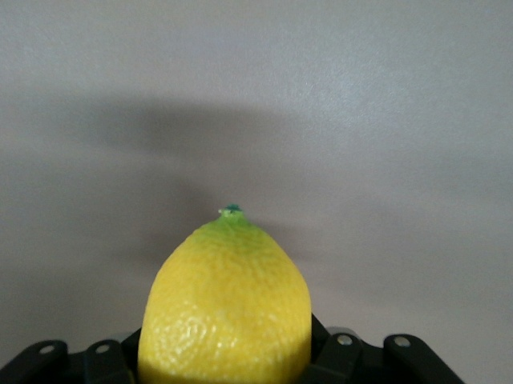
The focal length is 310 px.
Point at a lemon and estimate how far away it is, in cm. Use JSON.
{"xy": [227, 320], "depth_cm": 8.5}
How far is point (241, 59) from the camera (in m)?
0.209
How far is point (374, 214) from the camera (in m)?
0.236
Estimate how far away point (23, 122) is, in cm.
22.4
